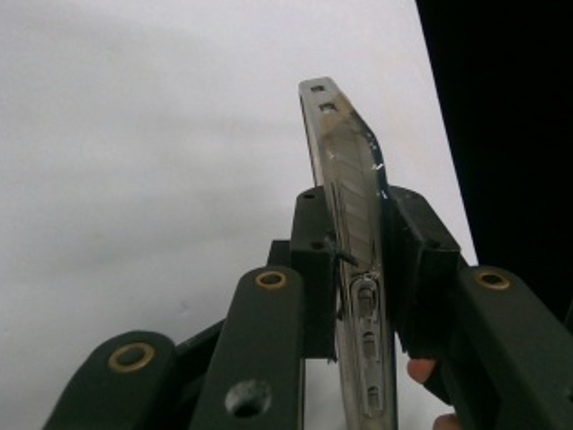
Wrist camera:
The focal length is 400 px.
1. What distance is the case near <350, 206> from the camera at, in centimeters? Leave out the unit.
8.2
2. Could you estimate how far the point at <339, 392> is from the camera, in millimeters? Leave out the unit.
250
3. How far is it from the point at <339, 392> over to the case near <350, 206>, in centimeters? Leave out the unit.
20.5
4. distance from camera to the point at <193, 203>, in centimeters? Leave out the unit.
19.9
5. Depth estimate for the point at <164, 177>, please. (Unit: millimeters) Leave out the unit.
190
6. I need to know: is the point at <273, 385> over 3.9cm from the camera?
yes
